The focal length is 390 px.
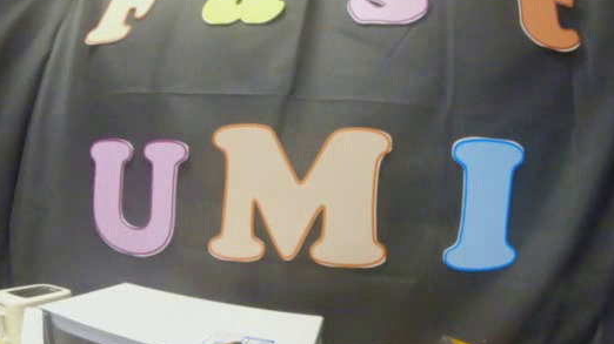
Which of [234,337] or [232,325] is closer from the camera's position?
[234,337]

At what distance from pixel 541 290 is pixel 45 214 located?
1199mm

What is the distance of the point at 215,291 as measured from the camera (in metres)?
0.736

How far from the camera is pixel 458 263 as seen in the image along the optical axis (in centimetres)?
68.2

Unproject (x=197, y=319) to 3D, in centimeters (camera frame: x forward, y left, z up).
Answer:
(53.1, 17.6, -25.9)

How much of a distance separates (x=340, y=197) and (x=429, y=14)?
0.516m

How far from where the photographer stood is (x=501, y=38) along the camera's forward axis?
72.4cm

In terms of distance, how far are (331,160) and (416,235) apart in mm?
238

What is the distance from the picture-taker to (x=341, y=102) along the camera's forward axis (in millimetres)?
760

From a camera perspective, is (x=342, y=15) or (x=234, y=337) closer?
(x=234, y=337)

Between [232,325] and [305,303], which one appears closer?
[232,325]

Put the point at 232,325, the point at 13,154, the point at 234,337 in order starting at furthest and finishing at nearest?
the point at 13,154 > the point at 232,325 > the point at 234,337

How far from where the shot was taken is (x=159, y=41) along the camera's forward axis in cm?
84.9

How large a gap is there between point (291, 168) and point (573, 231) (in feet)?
2.024

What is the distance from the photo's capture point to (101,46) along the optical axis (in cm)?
87.3

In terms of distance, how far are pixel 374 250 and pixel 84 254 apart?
68.1 cm

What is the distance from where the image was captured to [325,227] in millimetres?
723

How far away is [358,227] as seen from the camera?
28.09 inches

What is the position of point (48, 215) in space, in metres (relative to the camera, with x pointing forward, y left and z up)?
(0.808, 0.673, -0.117)

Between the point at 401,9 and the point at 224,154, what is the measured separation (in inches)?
21.43

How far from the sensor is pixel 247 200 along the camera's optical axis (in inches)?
29.64

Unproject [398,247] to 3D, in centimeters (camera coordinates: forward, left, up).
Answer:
(70.3, -17.6, -16.6)

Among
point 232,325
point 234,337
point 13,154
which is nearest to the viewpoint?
point 234,337
